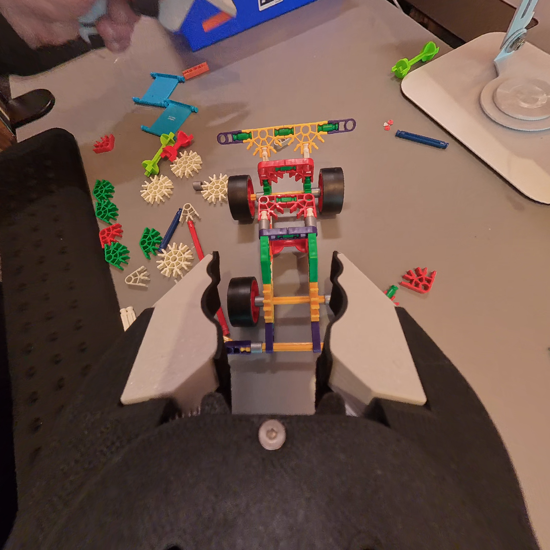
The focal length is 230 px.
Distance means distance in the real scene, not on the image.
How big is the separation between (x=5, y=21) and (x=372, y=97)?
0.370m

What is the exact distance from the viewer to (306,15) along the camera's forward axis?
357 mm

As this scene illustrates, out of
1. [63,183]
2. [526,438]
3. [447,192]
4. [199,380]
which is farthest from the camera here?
[63,183]

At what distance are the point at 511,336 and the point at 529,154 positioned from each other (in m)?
0.191

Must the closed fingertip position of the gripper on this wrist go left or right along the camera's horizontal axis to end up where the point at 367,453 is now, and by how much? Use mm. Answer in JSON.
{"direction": "right", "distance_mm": 18}

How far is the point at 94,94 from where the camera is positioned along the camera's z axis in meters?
0.347

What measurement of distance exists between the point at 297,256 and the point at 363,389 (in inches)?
6.92

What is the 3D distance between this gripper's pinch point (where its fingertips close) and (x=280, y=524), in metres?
0.127

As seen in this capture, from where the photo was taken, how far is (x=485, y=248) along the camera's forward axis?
0.703 feet

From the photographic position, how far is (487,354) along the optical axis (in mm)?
187

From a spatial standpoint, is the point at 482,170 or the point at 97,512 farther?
the point at 482,170

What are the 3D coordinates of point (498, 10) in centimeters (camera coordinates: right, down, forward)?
(30.5, -36.1, 31.5)

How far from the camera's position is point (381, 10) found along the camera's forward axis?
341 millimetres

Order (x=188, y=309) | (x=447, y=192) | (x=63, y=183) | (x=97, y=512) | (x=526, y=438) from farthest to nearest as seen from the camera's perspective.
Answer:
(x=63, y=183)
(x=447, y=192)
(x=526, y=438)
(x=188, y=309)
(x=97, y=512)

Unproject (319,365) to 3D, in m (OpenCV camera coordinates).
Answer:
(0.037, 0.076, 0.192)

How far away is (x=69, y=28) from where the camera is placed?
0.228 metres

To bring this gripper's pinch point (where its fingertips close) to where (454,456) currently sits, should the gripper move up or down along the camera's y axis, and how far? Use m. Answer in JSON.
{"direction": "down", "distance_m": 0.054}

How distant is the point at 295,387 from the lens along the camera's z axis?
194 millimetres

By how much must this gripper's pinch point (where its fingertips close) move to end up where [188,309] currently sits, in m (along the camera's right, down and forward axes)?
(-0.033, 0.028, -0.065)

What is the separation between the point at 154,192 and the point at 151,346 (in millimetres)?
251

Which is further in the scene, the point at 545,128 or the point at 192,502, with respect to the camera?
the point at 545,128

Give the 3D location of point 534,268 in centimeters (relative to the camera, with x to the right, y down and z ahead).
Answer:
(23.0, -0.5, 20.4)

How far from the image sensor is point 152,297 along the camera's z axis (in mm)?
233

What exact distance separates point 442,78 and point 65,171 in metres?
0.471

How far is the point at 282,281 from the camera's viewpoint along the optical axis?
0.225m

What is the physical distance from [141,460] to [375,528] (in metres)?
0.044

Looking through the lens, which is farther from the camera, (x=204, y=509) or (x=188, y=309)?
(x=188, y=309)
